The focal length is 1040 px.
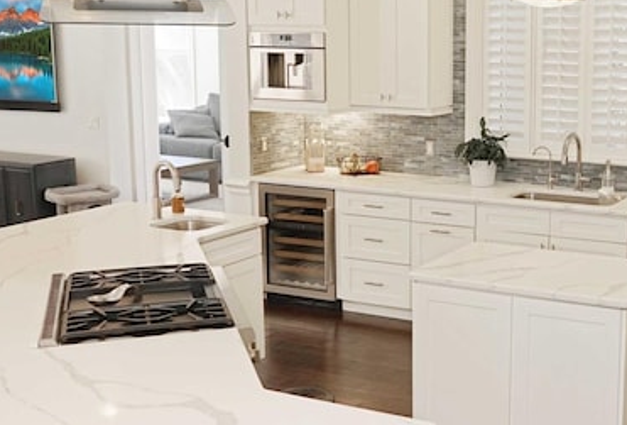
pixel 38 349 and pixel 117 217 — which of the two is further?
pixel 117 217

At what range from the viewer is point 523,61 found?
6876 millimetres

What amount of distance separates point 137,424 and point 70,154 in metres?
6.97

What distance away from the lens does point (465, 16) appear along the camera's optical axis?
7048 mm

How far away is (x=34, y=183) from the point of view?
883cm

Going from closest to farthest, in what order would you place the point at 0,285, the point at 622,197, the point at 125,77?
the point at 0,285 < the point at 622,197 < the point at 125,77

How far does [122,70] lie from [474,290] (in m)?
5.24

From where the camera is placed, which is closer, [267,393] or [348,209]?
[267,393]

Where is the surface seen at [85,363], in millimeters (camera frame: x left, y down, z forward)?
(684, 452, 3131)

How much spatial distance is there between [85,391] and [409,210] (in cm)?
423

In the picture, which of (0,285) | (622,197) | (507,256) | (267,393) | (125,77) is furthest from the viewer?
(125,77)

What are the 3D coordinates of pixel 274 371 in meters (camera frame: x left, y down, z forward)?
(0.23, 0.92, 6.04)

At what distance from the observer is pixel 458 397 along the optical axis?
4530 mm

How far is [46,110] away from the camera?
30.5ft

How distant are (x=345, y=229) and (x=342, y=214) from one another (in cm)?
11

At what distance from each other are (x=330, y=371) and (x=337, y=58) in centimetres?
229

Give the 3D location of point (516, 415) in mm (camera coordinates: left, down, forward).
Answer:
(-867, 867, 4420)

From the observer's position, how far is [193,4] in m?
3.80

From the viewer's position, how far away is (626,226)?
6151 millimetres

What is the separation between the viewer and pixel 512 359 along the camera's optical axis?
4.38 m

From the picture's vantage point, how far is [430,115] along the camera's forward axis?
7.23 metres

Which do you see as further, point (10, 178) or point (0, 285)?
point (10, 178)

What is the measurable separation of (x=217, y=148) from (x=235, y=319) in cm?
786
